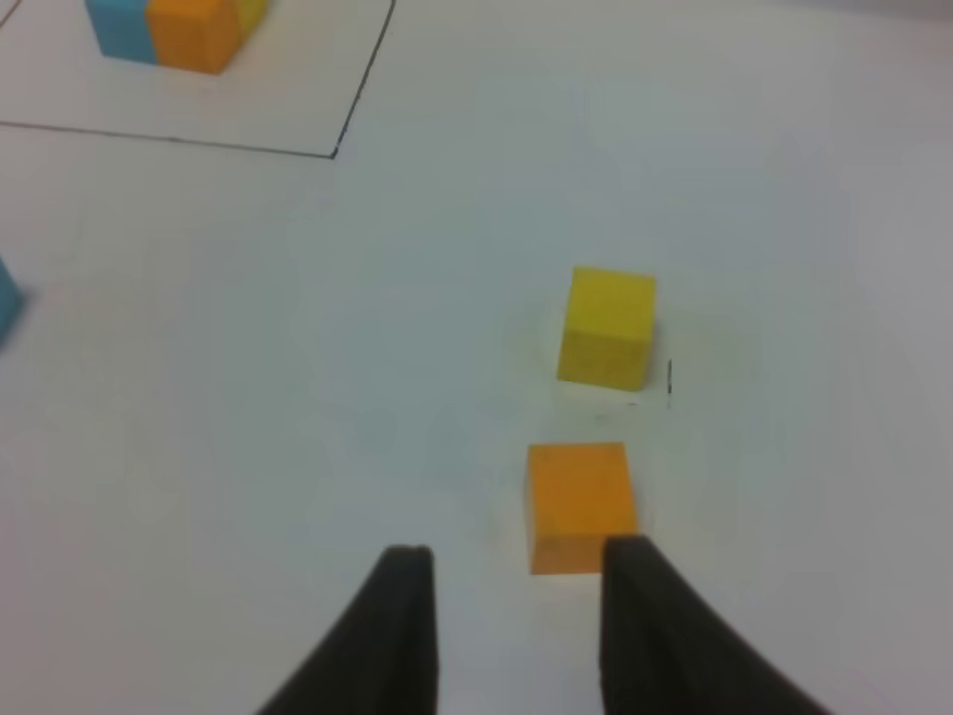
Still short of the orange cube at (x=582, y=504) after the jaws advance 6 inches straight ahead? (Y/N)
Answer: Y
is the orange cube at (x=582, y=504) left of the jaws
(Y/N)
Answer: N
